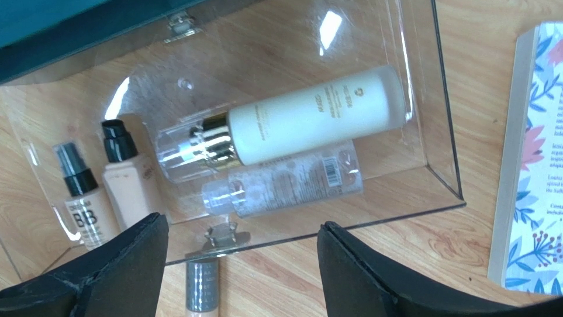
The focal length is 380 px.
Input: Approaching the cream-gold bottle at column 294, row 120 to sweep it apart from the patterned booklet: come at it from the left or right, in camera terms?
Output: Right.
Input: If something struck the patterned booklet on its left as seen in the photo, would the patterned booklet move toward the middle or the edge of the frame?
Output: The edge.
